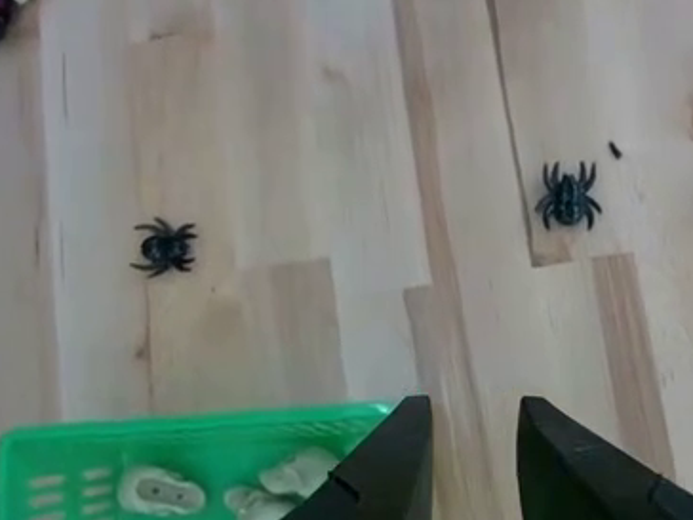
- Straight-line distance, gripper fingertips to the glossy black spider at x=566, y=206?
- 17.9 centimeters.
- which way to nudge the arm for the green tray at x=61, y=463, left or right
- Left.
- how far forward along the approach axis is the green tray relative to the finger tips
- 11.0 centimeters.
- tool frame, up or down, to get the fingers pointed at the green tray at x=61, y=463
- Down.
